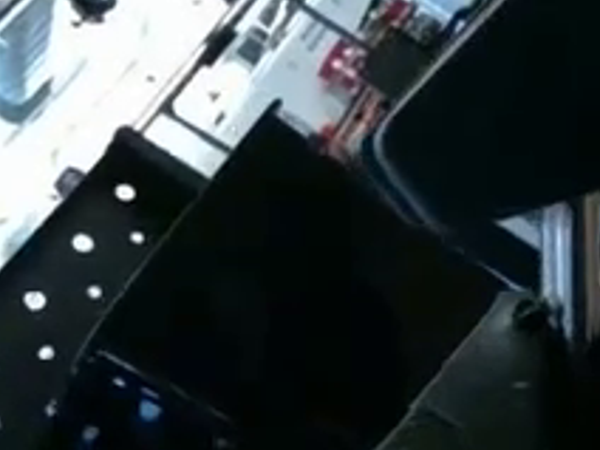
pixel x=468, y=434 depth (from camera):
0.07 metres
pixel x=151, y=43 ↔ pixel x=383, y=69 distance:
1.25 metres
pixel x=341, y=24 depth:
4.28 metres
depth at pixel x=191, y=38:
4.58 metres
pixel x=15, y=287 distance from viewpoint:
0.30 metres
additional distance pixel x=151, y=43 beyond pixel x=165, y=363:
4.42 metres
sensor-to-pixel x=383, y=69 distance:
4.04 metres
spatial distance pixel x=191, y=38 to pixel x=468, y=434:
4.63 metres
